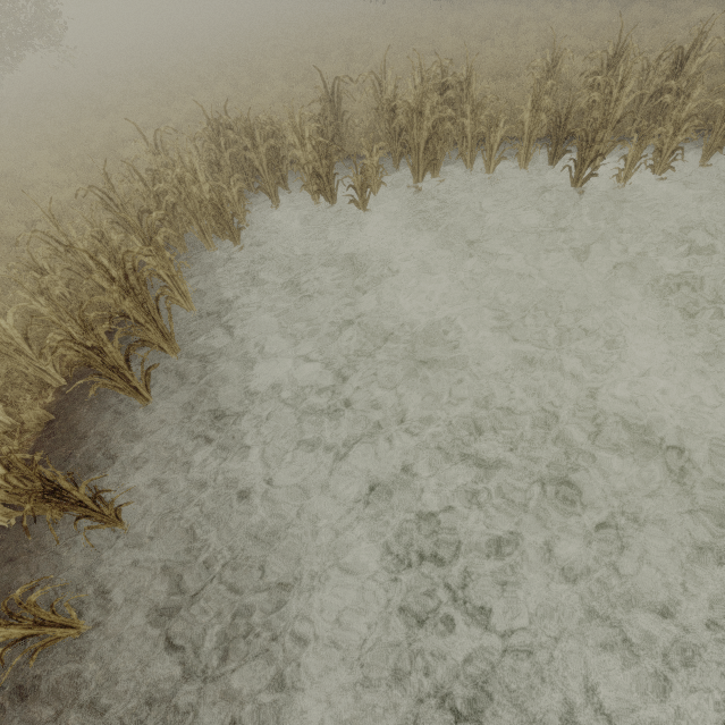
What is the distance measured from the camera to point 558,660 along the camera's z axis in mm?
2991

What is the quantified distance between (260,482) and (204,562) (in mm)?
933

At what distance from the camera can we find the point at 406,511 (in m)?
3.88

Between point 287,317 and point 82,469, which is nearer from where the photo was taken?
point 82,469

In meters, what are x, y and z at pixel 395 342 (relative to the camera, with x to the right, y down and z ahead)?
(0.49, -0.31, 5.48)

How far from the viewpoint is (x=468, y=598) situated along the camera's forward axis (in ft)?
10.9

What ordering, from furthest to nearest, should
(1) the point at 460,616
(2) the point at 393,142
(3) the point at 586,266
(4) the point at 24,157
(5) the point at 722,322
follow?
1. (4) the point at 24,157
2. (2) the point at 393,142
3. (3) the point at 586,266
4. (5) the point at 722,322
5. (1) the point at 460,616

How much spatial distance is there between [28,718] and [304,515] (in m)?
2.75

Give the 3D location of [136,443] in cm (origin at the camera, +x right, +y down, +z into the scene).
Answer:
(-298, 107, 479)

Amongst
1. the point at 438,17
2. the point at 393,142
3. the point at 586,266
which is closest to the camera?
the point at 586,266

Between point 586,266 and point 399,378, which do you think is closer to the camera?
point 399,378

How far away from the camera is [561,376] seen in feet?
15.7

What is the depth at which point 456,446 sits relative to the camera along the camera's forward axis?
14.1ft

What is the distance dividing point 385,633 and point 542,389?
3287 mm

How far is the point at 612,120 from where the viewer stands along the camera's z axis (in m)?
6.78

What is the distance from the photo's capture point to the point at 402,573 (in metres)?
3.52

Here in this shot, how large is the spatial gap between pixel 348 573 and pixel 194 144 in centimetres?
909

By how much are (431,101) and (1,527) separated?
924cm

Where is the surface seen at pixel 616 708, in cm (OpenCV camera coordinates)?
(194, 264, 278)

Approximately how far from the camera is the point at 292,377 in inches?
206

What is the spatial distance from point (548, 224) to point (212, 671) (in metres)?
8.03

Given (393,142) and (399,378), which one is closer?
(399,378)
